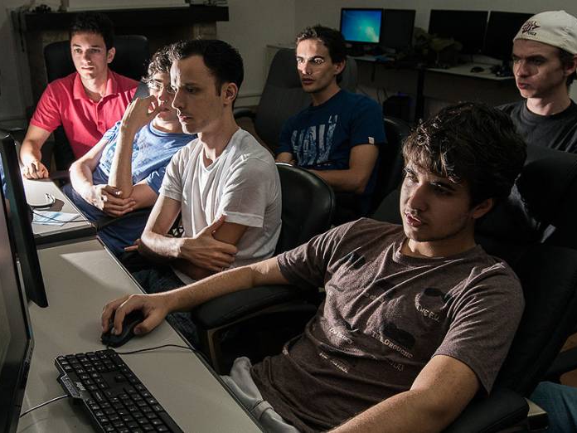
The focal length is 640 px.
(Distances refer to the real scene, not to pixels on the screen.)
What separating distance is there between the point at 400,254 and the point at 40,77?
16.0ft

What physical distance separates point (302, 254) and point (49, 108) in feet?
6.51

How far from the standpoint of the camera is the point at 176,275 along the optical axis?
6.44 ft

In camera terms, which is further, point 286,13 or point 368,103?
point 286,13

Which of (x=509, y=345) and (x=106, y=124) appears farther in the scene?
(x=106, y=124)

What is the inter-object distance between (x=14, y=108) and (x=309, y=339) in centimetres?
507

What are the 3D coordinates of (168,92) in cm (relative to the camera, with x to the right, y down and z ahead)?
(-46, -47, 245)

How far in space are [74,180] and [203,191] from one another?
2.80 ft

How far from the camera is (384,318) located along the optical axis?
1.38 m

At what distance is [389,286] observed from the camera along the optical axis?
1437 millimetres

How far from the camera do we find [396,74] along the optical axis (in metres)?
6.06

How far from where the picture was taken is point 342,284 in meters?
1.52

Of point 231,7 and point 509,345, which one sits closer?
point 509,345

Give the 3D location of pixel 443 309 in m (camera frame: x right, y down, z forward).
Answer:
(0.32, 0.19, 1.33)

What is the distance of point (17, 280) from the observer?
115 centimetres

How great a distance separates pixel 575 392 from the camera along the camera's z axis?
1529 millimetres

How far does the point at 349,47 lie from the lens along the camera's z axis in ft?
21.1

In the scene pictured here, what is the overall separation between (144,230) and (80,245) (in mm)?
311

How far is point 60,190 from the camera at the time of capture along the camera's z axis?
7.90ft

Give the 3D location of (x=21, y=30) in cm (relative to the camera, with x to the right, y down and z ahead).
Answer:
(-229, -159, 547)

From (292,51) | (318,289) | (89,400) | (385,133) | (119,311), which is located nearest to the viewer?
(89,400)

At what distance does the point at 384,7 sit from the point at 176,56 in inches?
188

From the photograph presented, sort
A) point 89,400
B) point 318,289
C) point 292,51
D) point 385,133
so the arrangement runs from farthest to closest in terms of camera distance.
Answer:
point 292,51 > point 385,133 > point 318,289 > point 89,400
